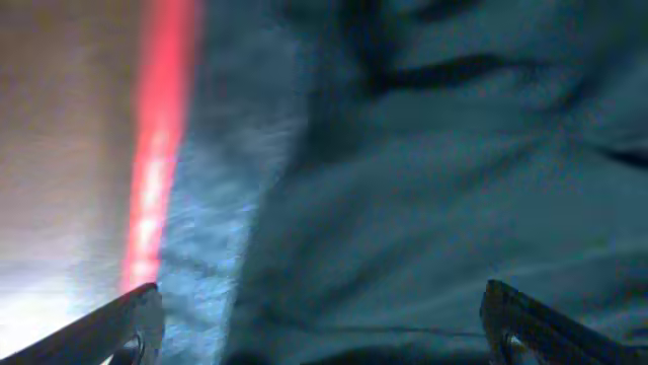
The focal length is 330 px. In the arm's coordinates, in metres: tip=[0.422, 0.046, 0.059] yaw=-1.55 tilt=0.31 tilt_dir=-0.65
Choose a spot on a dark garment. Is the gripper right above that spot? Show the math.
Dark garment: pixel (464, 180)
Going straight down, the gripper lands at: (296, 222)
Gap right in the picture ≈ 0.089 m
Gap up in the picture ≈ 0.018 m
Picture right, in the arm's axes = (cos(yaw), sin(yaw)) = (cos(-1.55), sin(-1.55)) = (0.021, -1.000)
Picture up, in the arm's axes = (-sin(yaw), cos(yaw)) = (1.000, 0.021)
Move = gap right * picture right + gap up * picture up = 0.089 * (0.021, -1.000) + 0.018 * (1.000, 0.021) = (0.020, -0.089) m
Target = tip + move = (0.422, 0.046) + (0.020, -0.089) = (0.442, -0.043) m
Length of the move = sqrt(0.020^2 + (-0.089)^2) = 0.091 m
Lined up (within 0.02 m)? 0.091 >= 0.02, so no
